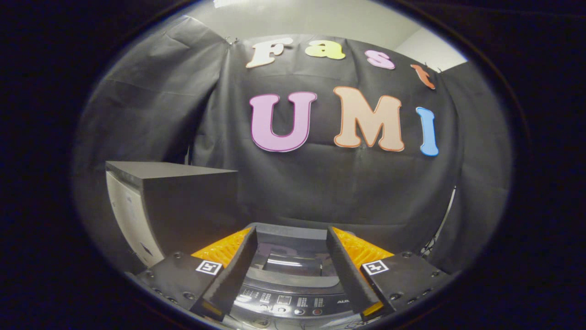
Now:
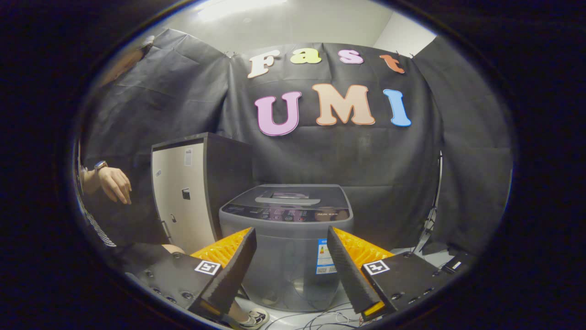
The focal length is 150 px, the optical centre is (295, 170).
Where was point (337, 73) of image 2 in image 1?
[365, 76]
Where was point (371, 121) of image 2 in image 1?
[401, 147]
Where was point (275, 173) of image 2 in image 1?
[269, 201]
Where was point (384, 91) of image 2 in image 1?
[417, 109]
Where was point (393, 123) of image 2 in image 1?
[422, 151]
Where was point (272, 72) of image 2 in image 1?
[279, 62]
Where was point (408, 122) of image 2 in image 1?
[436, 151]
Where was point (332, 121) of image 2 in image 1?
[355, 143]
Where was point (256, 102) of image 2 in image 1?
[252, 101]
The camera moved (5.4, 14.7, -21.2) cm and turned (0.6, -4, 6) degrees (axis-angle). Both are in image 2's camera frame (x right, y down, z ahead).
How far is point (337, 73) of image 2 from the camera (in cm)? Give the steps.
In image 1: (365, 76)
Lens distortion: too large to triangulate
Depth: about 71.7 cm
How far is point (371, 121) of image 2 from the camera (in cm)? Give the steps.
In image 1: (401, 147)
Lens distortion: too large to triangulate
Depth: about 69.9 cm
